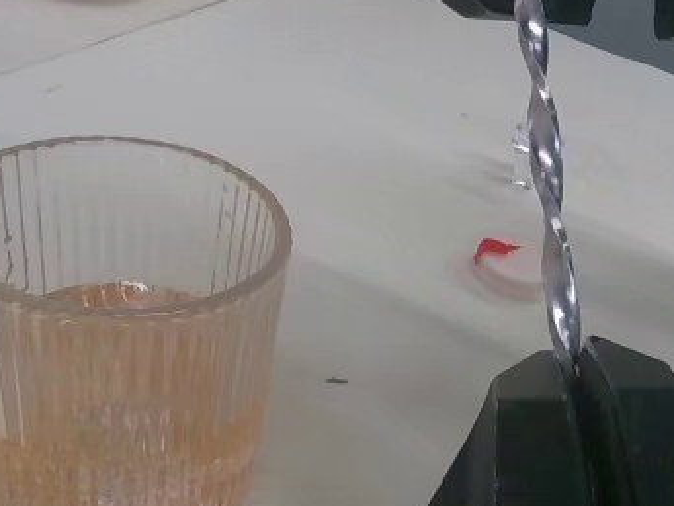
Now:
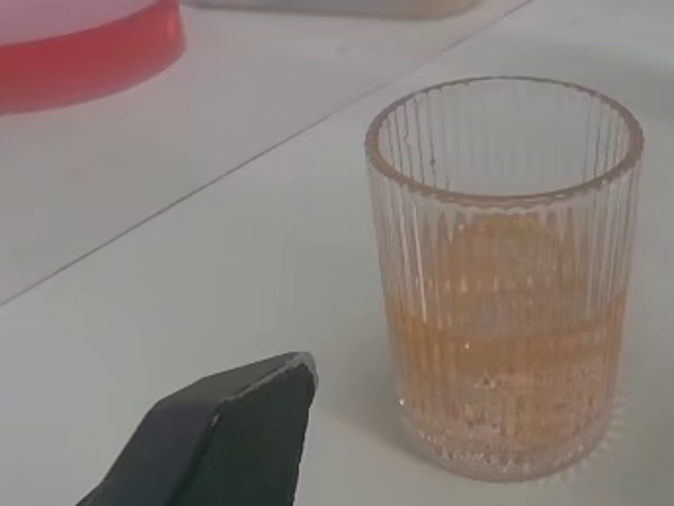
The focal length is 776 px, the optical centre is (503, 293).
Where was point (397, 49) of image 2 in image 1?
[35, 36]
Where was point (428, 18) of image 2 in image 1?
[80, 6]
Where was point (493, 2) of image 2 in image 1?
[162, 2]
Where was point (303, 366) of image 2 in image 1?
on the gripper
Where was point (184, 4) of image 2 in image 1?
out of view
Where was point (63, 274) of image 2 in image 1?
out of view
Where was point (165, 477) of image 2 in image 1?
on the gripper
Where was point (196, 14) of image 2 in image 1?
out of view
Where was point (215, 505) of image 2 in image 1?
on the gripper
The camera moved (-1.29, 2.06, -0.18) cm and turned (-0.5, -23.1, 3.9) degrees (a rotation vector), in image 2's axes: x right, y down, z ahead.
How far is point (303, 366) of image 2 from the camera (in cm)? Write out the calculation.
Same point in image 1: it moves with the camera, so can't triangulate
Depth ≈ 9.8 cm
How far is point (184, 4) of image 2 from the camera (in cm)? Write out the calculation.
Same point in image 1: out of view, so can't triangulate
Depth ≈ 53.5 cm
